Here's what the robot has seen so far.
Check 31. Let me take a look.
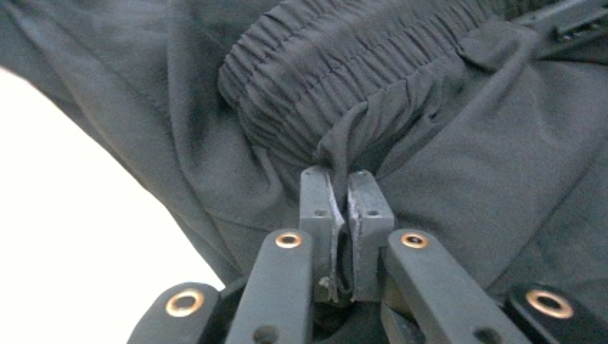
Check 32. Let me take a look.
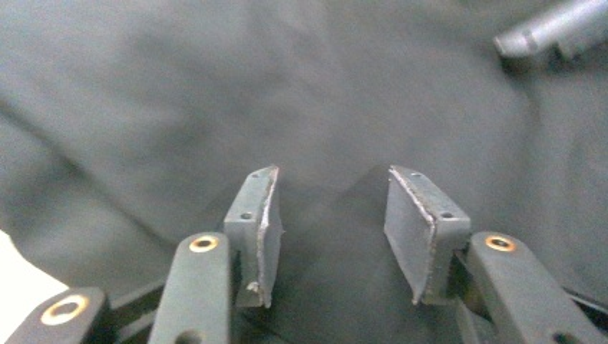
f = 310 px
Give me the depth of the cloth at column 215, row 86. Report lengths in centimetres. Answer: 14.9
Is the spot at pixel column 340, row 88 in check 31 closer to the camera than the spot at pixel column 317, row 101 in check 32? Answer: yep
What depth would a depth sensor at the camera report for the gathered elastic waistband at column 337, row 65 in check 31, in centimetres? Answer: 10.8
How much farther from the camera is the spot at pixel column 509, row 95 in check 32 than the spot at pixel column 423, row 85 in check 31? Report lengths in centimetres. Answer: 3.7
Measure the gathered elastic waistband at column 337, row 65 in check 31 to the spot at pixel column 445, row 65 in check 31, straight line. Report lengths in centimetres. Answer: 5.7
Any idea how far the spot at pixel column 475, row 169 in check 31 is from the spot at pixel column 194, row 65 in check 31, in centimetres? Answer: 12.7
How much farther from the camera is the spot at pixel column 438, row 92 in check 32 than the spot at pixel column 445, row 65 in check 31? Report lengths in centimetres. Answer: 2.5
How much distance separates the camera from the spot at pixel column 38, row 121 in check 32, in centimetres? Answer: 12.9
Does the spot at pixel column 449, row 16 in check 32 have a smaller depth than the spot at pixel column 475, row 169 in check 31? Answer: nope
